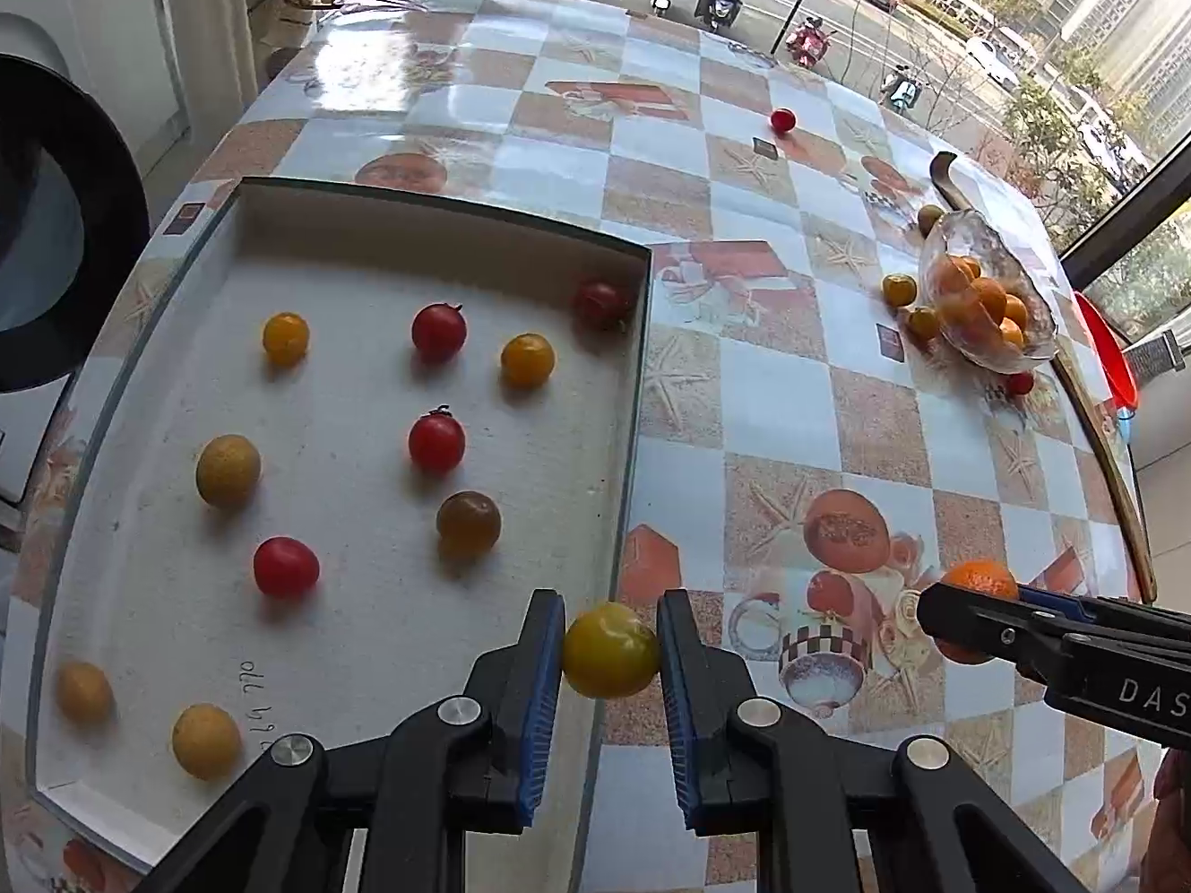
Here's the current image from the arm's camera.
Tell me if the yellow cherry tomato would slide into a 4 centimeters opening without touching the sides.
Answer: yes
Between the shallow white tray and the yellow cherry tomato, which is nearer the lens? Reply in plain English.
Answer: Between the yellow cherry tomato and the shallow white tray, the one closer to the camera is the yellow cherry tomato.
